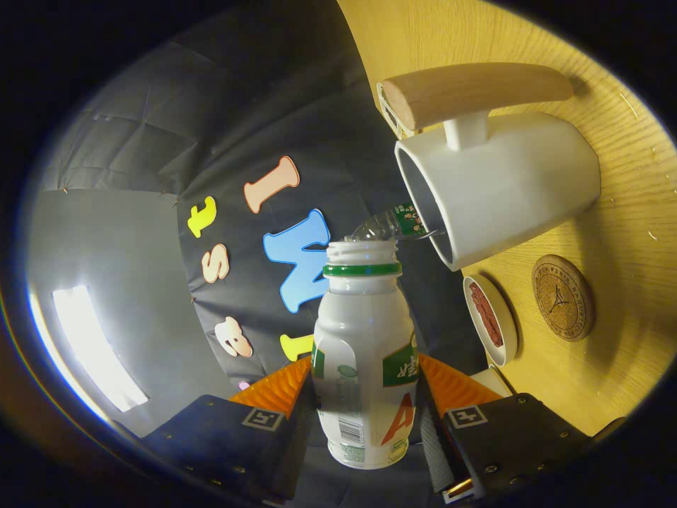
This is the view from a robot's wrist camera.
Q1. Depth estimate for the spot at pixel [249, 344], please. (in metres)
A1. Somewhere near 0.953 m.

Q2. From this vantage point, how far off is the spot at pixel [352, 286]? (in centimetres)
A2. Roughly 9.5 cm.

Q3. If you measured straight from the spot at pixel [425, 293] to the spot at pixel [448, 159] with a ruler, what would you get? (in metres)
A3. Roughly 0.683 m in a straight line.

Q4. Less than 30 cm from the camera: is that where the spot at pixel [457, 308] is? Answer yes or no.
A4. No

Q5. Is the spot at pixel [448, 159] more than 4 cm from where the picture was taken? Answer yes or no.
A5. Yes

